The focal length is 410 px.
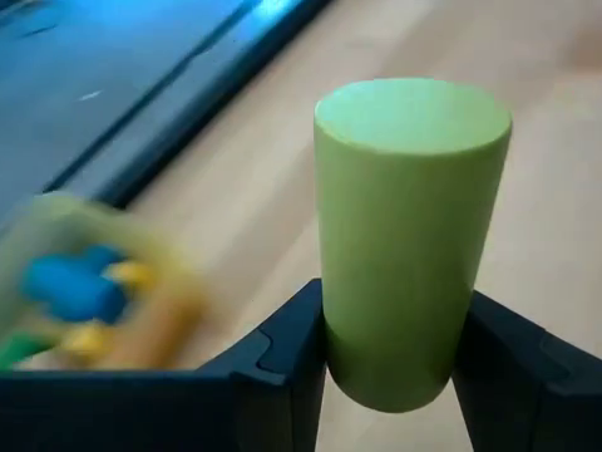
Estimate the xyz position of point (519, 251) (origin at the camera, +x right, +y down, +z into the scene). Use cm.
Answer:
(14.8, 1.7, 26.1)

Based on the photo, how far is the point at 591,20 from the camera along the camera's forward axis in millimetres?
354

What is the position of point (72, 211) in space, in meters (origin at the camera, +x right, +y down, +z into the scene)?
(-0.160, -0.010, 0.300)

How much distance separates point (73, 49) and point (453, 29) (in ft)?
6.748

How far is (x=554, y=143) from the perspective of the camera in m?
0.297

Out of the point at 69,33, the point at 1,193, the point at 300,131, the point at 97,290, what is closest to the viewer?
the point at 97,290

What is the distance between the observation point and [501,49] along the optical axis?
0.359m

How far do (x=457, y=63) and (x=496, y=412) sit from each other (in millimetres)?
360

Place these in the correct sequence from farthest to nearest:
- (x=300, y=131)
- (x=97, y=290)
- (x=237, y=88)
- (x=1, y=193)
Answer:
(x=1, y=193), (x=237, y=88), (x=300, y=131), (x=97, y=290)

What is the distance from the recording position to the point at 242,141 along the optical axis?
0.363m

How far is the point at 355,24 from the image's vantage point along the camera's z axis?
0.418 meters

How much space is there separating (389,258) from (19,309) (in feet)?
1.061

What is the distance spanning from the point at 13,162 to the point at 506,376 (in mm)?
1938

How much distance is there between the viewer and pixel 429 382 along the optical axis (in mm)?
83

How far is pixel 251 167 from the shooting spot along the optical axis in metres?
0.346

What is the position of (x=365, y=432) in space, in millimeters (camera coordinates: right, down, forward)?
(37, 118, 227)

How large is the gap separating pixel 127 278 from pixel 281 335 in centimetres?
22.7

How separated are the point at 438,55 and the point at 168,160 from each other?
0.867 ft

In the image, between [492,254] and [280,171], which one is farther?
[280,171]

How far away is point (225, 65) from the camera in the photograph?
0.397 metres

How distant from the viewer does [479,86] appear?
1.120ft

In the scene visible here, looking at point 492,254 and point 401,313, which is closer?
point 401,313
